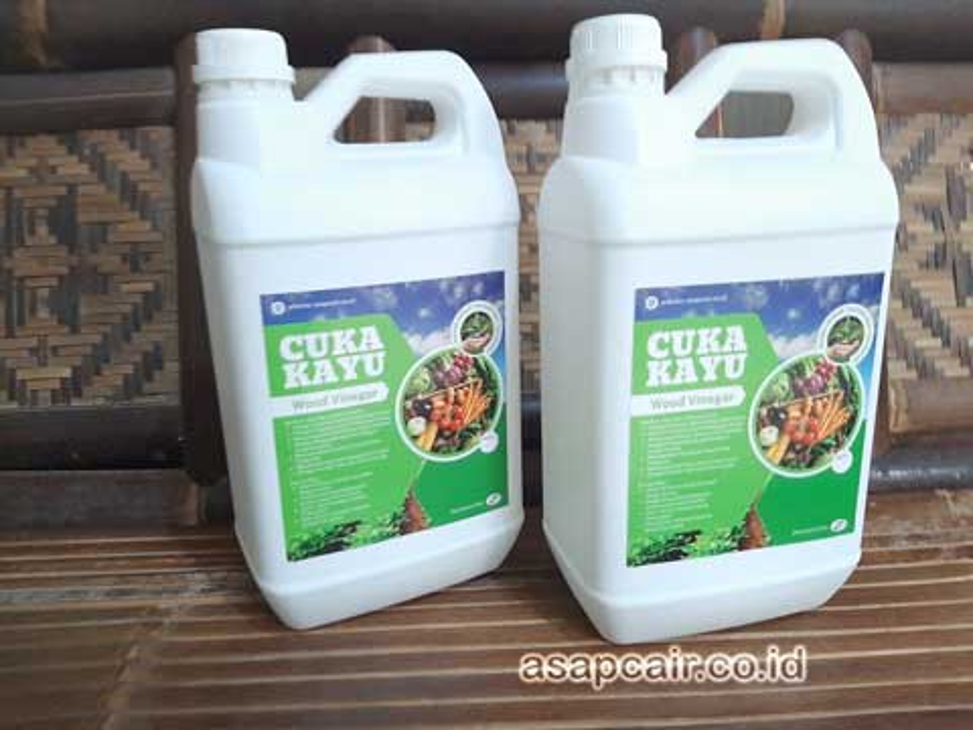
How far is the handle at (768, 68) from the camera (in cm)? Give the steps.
Edges: (666, 102), (872, 103)
True size ≈ 10.3 cm
Size in the image = √((872 − 666)² + (103 − 102)²) = 206 px
Focal length ≈ 760 px
Depth = focal length × true size / size in the image = 760 × 10.3 / 206 = 38.0 cm
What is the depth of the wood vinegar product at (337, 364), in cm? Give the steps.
Edges: (352, 56), (359, 616)
True size ≈ 32.1 cm
Size in the image = √((359 − 352)² + (616 − 56)²) = 560 px
Depth = focal length × true size / size in the image = 760 × 32.1 / 560 = 43.6 cm
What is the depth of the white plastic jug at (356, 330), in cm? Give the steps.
Edges: (353, 55), (360, 615)
True size ≈ 32.1 cm
Size in the image = √((360 − 353)² + (615 − 55)²) = 560 px
Depth = focal length × true size / size in the image = 760 × 32.1 / 560 = 43.6 cm
